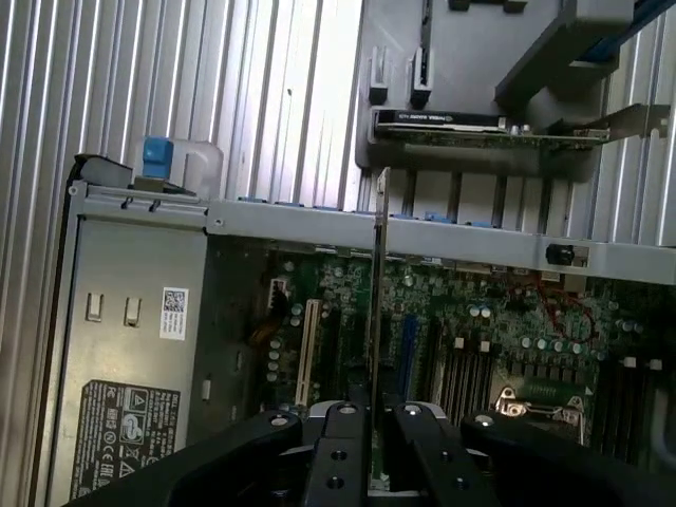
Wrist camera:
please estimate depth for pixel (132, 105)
37.3 centimeters

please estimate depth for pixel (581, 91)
35.0 centimeters

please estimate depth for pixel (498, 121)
28.4 centimeters

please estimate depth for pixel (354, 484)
7.6 centimeters

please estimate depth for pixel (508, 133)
28.3 centimeters

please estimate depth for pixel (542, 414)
34.1 centimeters

